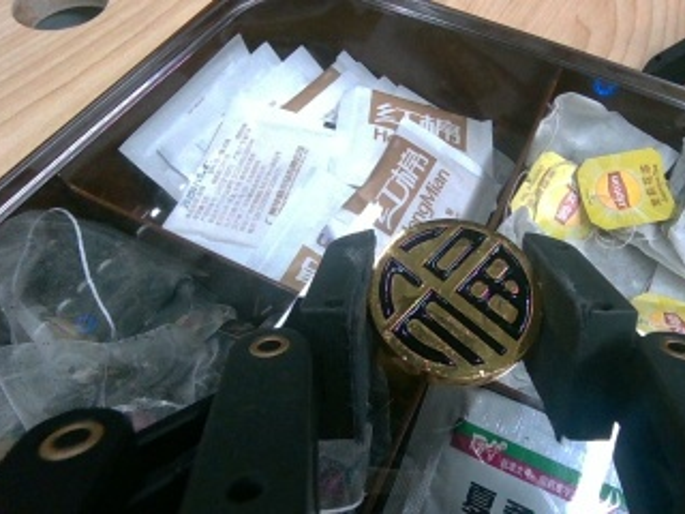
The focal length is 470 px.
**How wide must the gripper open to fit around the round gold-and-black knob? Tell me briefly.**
Somewhere near 3.3cm.

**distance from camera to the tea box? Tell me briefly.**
I'd estimate 14.3cm.

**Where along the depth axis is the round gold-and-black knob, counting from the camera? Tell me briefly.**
The round gold-and-black knob sits about 8.7cm away.

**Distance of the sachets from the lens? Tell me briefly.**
About 17.1cm from the camera.

